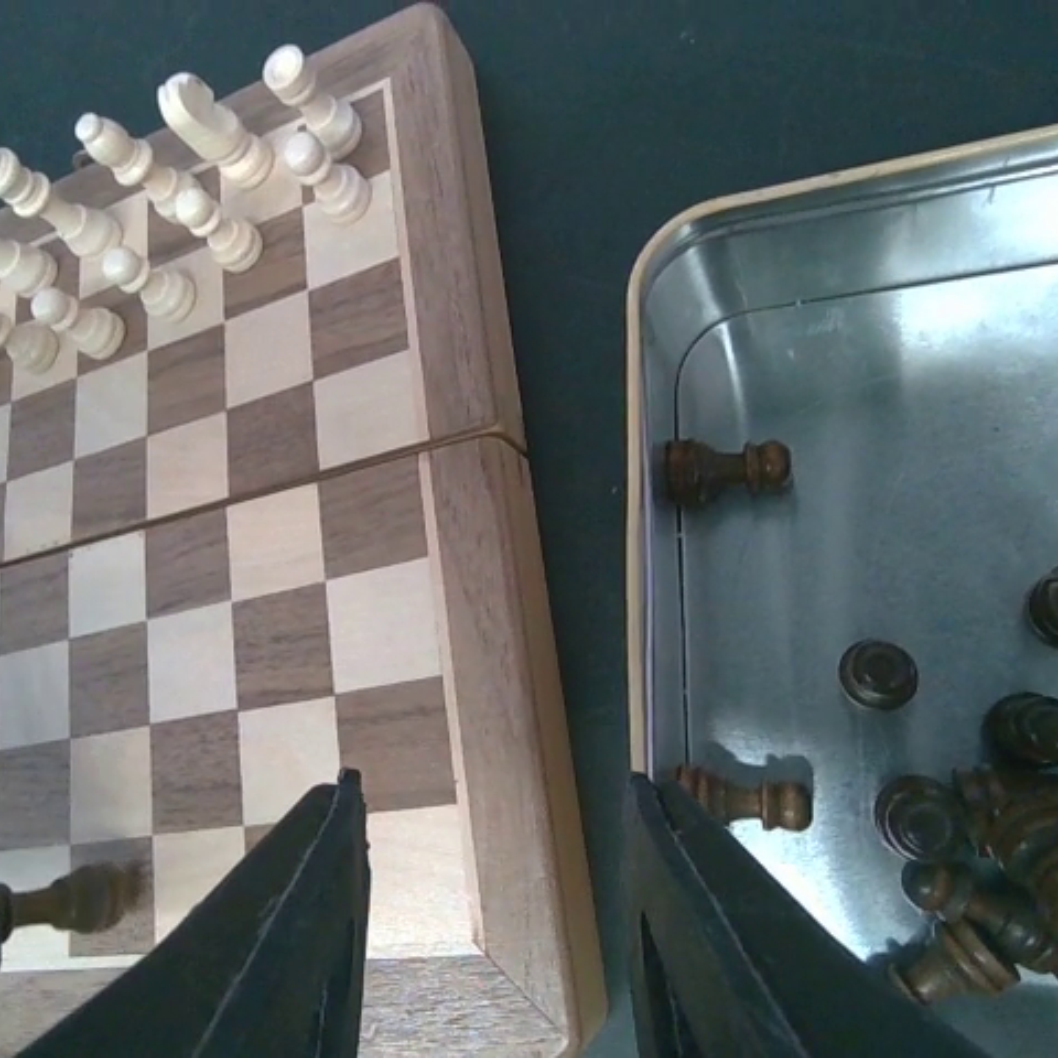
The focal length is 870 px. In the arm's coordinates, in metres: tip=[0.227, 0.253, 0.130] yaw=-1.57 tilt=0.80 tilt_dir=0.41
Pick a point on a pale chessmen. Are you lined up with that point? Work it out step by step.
Pale chessmen: at (329, 115)
Spot straight below the gripper: (668, 799)
Offset right in the image ≈ -0.085 m
Offset up in the image ≈ 0.190 m
Image right, in the arm's axes = (cos(yaw), sin(yaw)) = (cos(-1.57), sin(-1.57)) = (0.001, -1.000)
Image up, in the arm's axes = (-sin(yaw), cos(yaw)) = (1.000, 0.001)
Move = offset right · image right + offset up · image up = -0.085 · (0.001, -1.000) + 0.190 · (1.000, 0.001) = (0.190, 0.085) m
New position = tip + move = (0.227, 0.253) + (0.190, 0.085) = (0.417, 0.338) m
Distance to move = √(0.190² + 0.085²) = 0.208 m
Lined up (within 0.02 m)? 0.208 ≥ 0.02, so no
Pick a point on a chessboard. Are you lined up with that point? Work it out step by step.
Chessboard: at (166, 583)
Spot straight below the gripper: (668, 799)
Offset right in the image ≈ -0.141 m
Offset up in the image ≈ 0.058 m
Image right, in the arm's axes = (cos(yaw), sin(yaw)) = (cos(-1.57), sin(-1.57)) = (0.001, -1.000)
Image up, in the arm's axes = (-sin(yaw), cos(yaw)) = (1.000, 0.001)
Move = offset right · image right + offset up · image up = -0.141 · (0.001, -1.000) + 0.058 · (1.000, 0.001) = (0.058, 0.141) m
New position = tip + move = (0.227, 0.253) + (0.058, 0.141) = (0.285, 0.394) m
Distance to move = √(0.058² + 0.141²) = 0.152 m
Lined up (within 0.02 m)? 0.152 ≥ 0.02, so no
